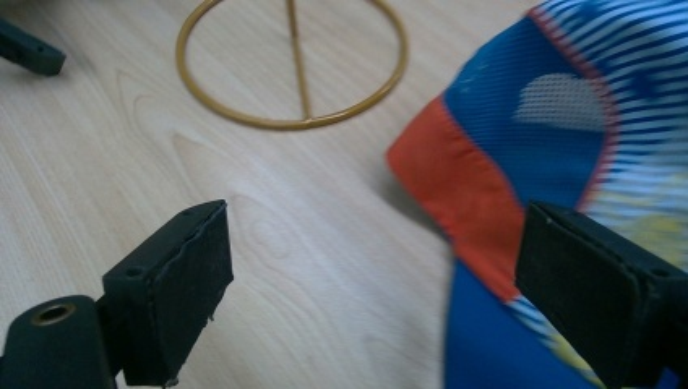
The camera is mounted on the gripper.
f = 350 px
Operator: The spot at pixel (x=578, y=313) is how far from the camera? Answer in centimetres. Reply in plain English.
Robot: I'd estimate 7.1 centimetres.
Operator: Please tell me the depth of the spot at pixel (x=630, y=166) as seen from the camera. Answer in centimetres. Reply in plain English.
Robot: The depth is 11.7 centimetres.
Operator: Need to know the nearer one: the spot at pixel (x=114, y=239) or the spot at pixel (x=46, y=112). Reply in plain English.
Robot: The closer one is the spot at pixel (x=114, y=239).
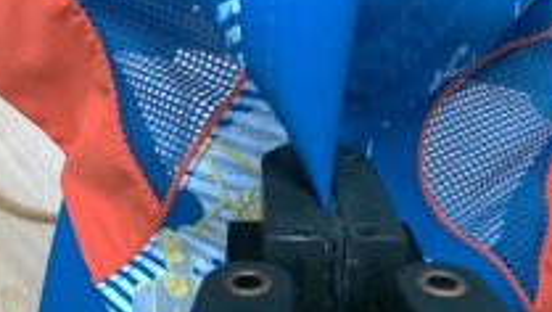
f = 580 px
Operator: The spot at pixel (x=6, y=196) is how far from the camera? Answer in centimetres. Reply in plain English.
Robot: I'd estimate 36.5 centimetres.
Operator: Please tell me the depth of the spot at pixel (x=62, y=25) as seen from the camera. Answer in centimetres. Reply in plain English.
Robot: The depth is 13.7 centimetres.
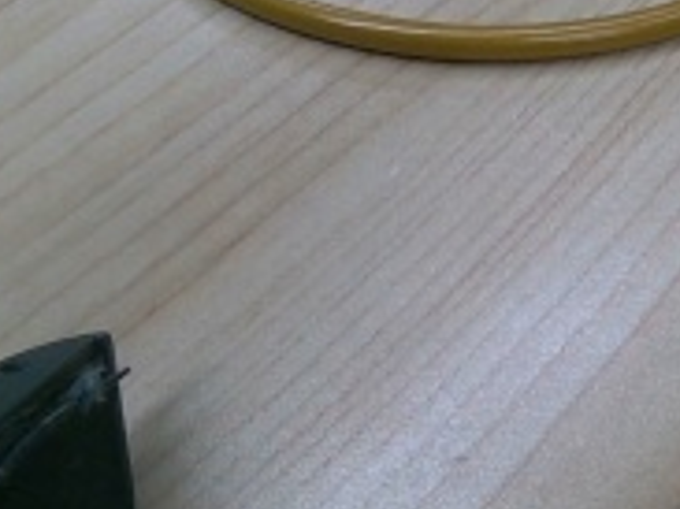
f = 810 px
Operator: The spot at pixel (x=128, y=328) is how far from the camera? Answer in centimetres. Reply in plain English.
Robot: I'd estimate 11.0 centimetres.
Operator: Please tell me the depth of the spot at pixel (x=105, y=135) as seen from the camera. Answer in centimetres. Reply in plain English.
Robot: The depth is 12.8 centimetres.
